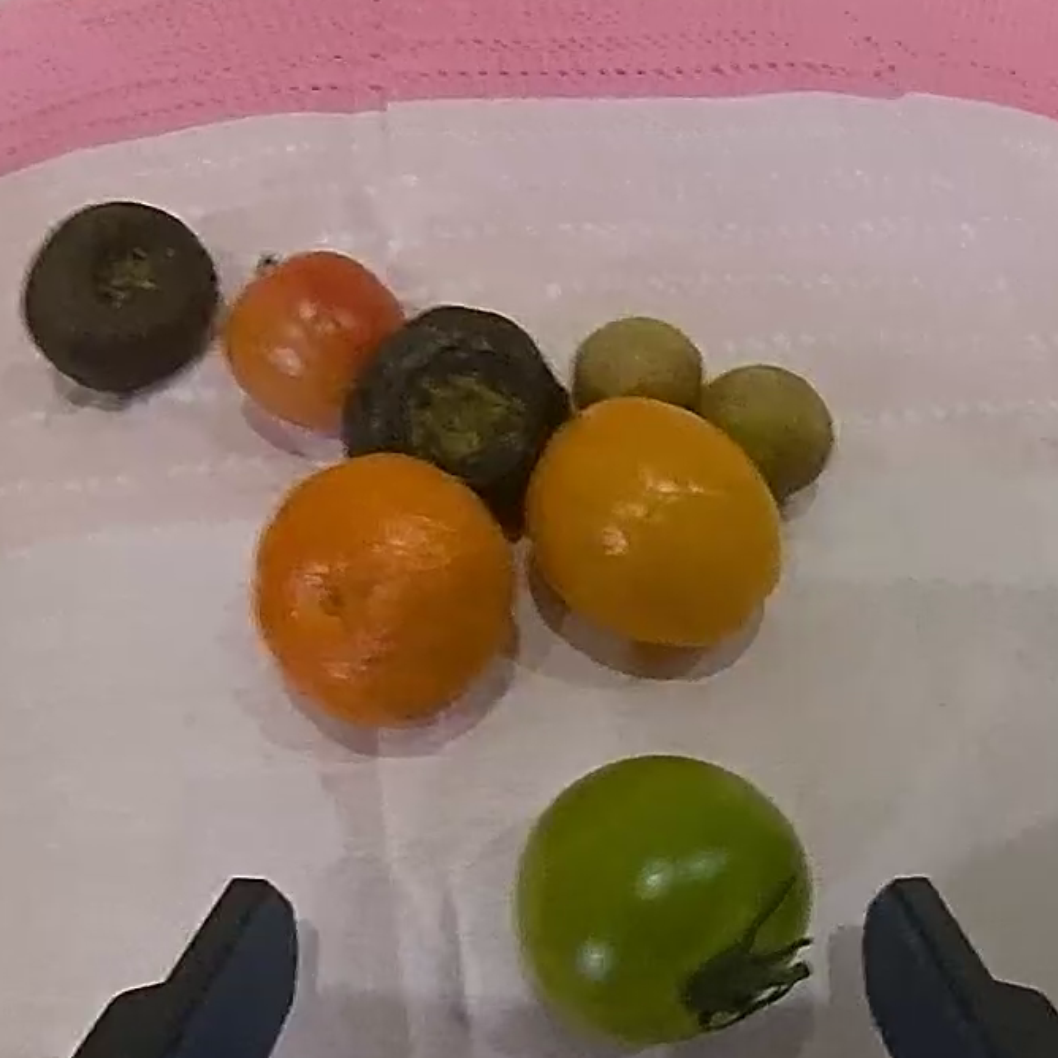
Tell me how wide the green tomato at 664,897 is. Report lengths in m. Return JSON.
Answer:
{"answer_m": 0.036}
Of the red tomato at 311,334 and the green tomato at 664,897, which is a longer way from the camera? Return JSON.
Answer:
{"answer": "red tomato"}
